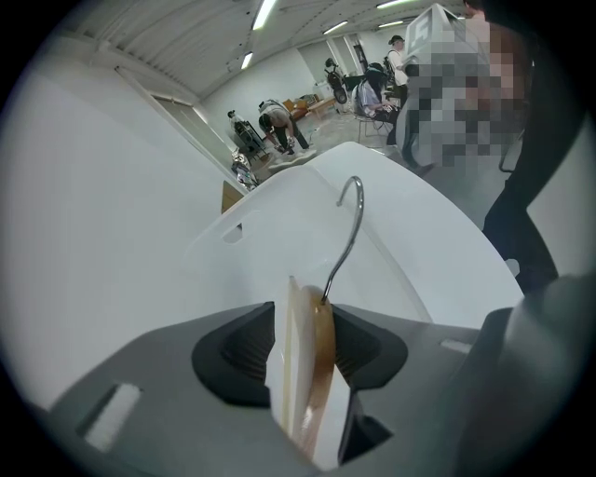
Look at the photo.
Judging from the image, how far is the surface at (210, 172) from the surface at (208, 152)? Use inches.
17.0 in.

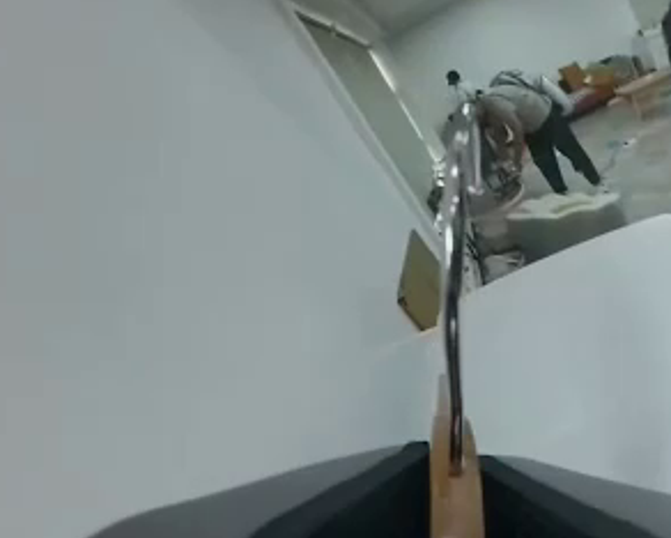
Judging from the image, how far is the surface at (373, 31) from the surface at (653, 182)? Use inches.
165.1 in.

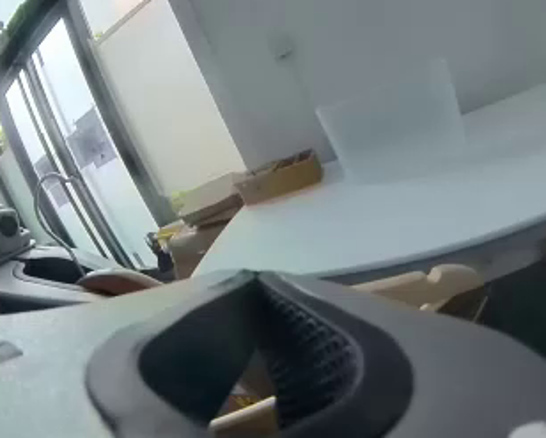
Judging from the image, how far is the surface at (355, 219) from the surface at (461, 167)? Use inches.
11.7 in.

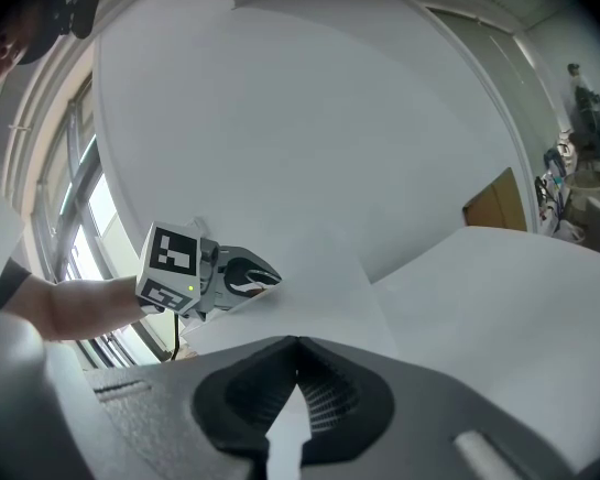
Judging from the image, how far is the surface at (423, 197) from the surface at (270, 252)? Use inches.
27.5 in.

